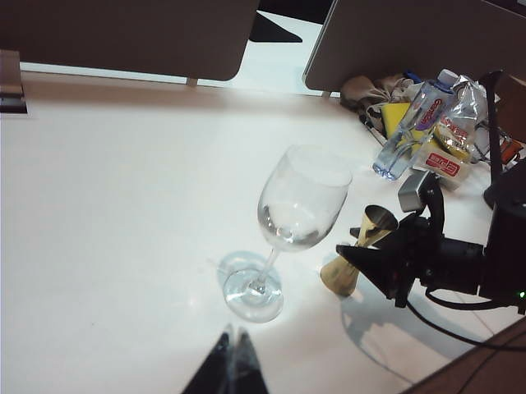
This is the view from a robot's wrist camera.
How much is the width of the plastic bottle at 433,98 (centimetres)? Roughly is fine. roughly 6 centimetres
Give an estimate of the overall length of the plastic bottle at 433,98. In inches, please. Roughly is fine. roughly 9 inches
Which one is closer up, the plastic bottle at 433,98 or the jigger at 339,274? the jigger
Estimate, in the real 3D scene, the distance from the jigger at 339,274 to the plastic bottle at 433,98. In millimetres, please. roughly 404 millimetres
